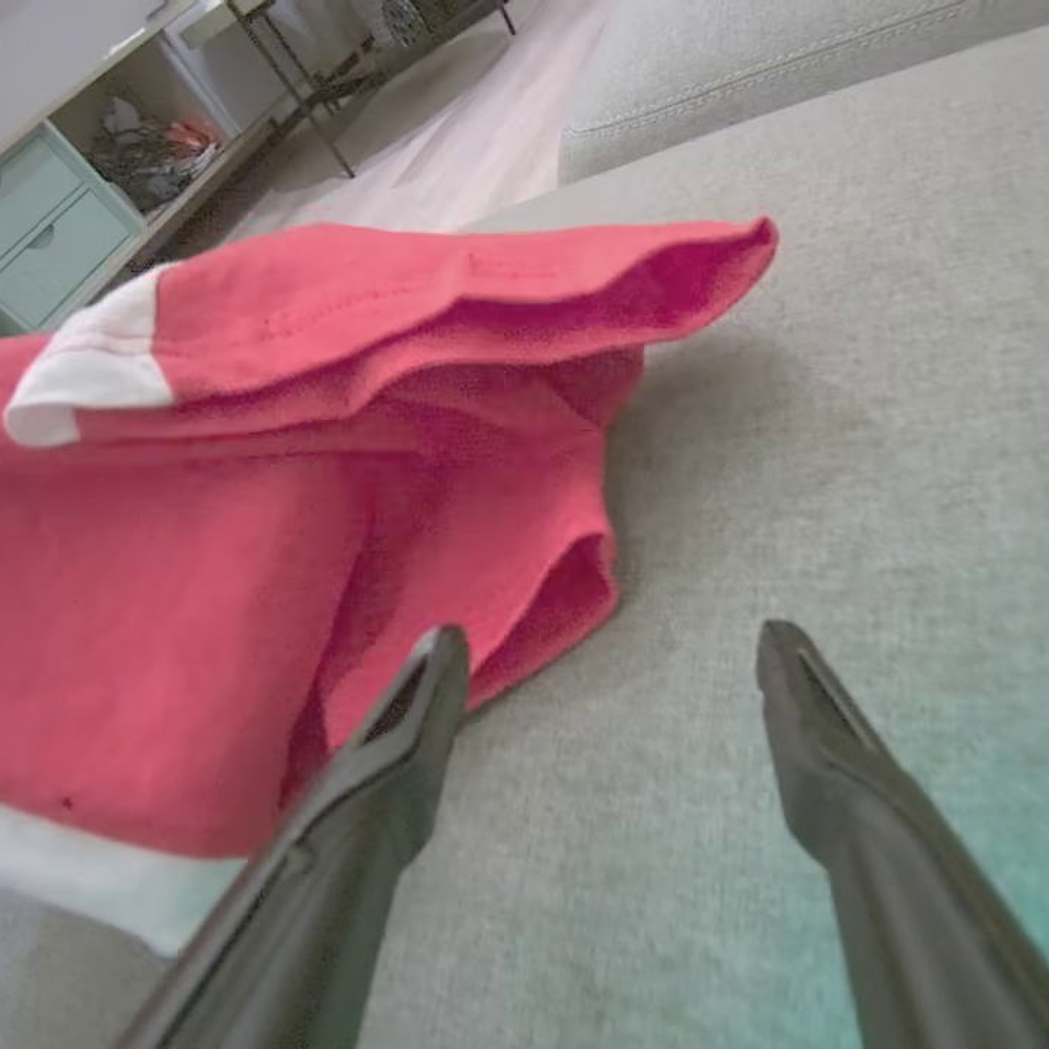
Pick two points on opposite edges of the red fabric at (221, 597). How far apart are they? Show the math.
Physical span ≈ 12.2 cm
Endpoints: (218, 250), (224, 854)
Span in the image = √((224 - 218)² + (854 - 250)²) = 604 px
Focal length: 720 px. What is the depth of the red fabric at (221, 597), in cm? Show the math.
Distance from the camera = focal length × physical span / span in the image = 720 × 12.2 / 604 = 14.5 cm
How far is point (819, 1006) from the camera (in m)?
0.107
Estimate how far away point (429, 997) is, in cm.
13.6
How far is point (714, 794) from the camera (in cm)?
13.1
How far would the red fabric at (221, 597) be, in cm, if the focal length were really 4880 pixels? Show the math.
Distance from the camera = focal length × physical span / span in the image = 4880 × 12.2 / 604 = 98.6 cm
